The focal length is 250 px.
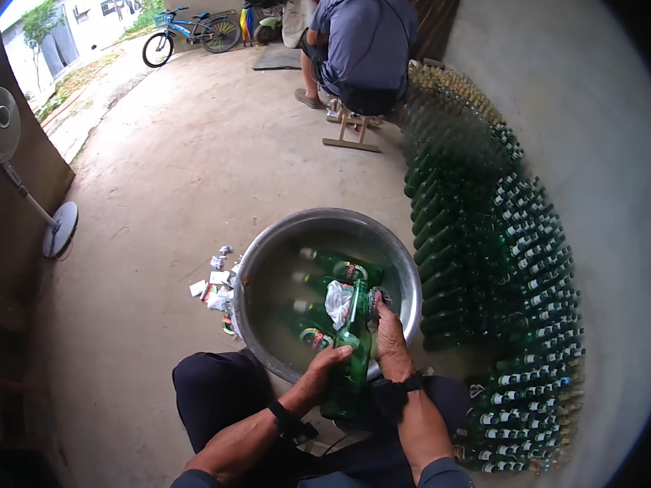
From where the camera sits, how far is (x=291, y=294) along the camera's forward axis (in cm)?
64.8

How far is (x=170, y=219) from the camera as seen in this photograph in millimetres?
959

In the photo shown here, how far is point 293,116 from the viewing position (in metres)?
1.369

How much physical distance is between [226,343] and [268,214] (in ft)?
1.821

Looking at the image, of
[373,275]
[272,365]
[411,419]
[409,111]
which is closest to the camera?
[411,419]

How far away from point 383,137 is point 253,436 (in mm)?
1476

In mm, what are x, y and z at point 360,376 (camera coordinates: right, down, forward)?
(67, 238, 403)

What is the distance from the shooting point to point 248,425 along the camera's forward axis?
0.309m

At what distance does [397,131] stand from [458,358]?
1.298 meters

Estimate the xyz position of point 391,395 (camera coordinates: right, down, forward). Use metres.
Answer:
(0.113, 0.249, 0.348)

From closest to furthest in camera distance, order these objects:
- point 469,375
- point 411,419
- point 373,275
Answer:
point 411,419 < point 373,275 < point 469,375

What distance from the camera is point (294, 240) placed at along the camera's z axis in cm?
69.6

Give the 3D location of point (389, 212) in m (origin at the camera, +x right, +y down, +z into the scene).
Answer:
(0.294, -0.141, 1.112)

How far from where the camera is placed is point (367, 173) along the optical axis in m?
1.190

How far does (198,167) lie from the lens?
112.1 centimetres

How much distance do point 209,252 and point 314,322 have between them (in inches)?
22.34

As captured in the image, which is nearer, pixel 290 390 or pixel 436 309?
pixel 290 390

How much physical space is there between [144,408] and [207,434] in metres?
0.537

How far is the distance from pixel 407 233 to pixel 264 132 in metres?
0.934

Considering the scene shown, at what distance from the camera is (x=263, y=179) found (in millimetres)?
1130

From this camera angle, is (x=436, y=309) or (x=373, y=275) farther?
(x=436, y=309)

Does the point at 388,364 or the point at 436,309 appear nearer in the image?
the point at 388,364

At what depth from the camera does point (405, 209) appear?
44.77 inches
